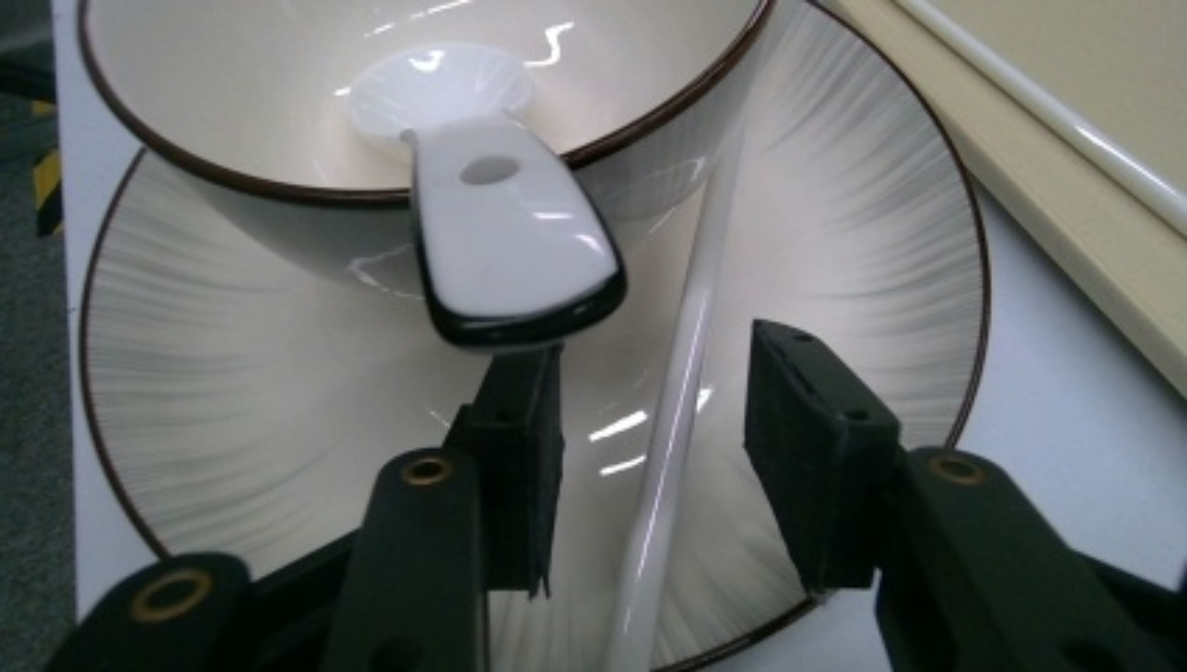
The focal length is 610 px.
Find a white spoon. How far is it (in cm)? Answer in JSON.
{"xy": [522, 267], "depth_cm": 5.3}
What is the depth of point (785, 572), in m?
0.100
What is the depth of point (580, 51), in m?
0.149
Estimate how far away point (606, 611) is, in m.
0.108
